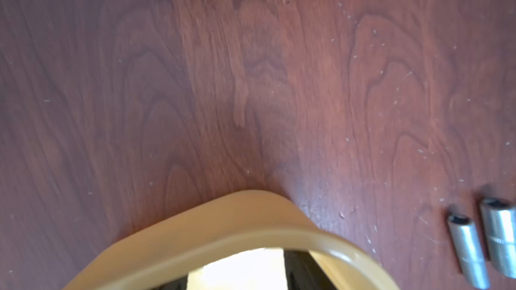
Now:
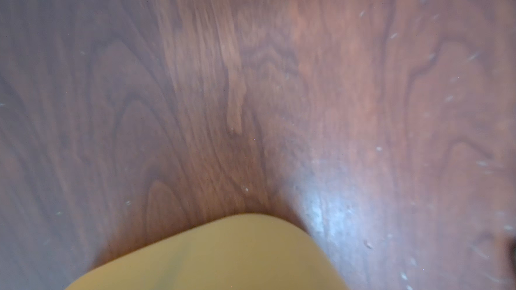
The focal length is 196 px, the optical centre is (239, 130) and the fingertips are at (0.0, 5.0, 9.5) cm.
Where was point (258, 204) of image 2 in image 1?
[256, 183]
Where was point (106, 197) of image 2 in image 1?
[132, 179]
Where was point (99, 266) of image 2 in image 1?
[123, 237]
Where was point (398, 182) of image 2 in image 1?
[362, 165]
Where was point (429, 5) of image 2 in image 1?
[379, 36]
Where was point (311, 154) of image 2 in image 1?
[297, 143]
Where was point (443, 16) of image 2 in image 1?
[388, 44]
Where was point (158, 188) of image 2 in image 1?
[177, 171]
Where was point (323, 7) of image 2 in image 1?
[305, 35]
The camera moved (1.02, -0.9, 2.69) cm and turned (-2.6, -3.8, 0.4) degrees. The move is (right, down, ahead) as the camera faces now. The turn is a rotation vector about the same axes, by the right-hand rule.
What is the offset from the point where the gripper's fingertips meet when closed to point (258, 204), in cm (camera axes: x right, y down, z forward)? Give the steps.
Match in image 1: (256, 183)
Lens distortion: small
With the camera's turn undone = (256, 183) rotated by (2.6, 3.8, -0.4) degrees = (269, 174)
Disparity in y = 174 - 204 = -30 px
Pixels from centre = 174 - 130 = 44 px
Depth = (focal length × move down - pixels from centre × move ahead) / disparity = (196 × (-0.9) - 44 × 2.69) / (-30) = (-176.4 - 118.36) / (-30) = -294.76 / (-30) = 9.8 cm
Right of the camera ≈ 0.9 cm
Down from the camera ≈ 3.5 cm
Offset = (right, down, depth) - fingertips = (0.9, 3.5, 9.8) - (0.0, 5.0, 9.5) = (0.9, -1.5, 0.3) cm
Is that point where the fingertips would close? maybe
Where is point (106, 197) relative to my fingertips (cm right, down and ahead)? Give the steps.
Match in image 1: (132, 179)
Lens distortion: small
With the camera's turn undone = (132, 179) rotated by (2.6, 3.8, -0.4) degrees = (150, 169)
Disparity in x = 150 - 106 = 44 px
Pixels from centre = 150 - 239 = -89 px
Depth = (focal length × move right - pixels from centre × move ahead) / disparity = (196 × 1.02 - (-89) × 2.69) / 44 = (199.92 - (-239.41)) / 44 = 439.33 / 44 = 10.0 cm
Right of the camera ≈ -6.8 cm
Down from the camera ≈ 3.2 cm
Offset = (right, down, depth) - fingertips = (-6.8, 3.2, 10.0) - (0.0, 5.0, 9.5) = (-6.8, -1.8, 0.5) cm
Is that point where the fingertips would close? no
